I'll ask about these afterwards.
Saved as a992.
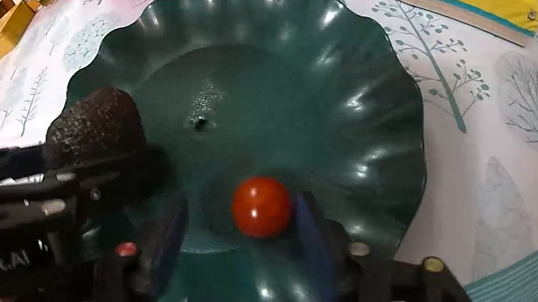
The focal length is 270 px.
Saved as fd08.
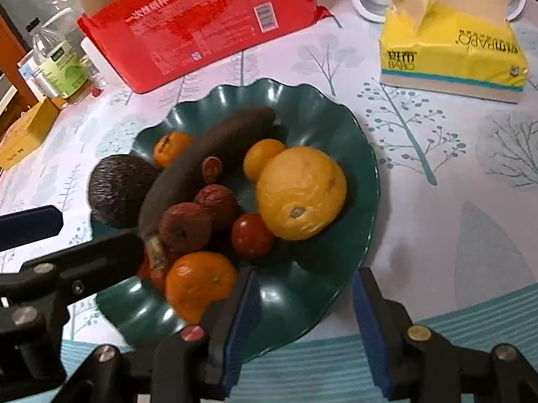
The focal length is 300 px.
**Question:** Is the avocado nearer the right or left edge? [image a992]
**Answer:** left

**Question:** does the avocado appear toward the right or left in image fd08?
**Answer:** left

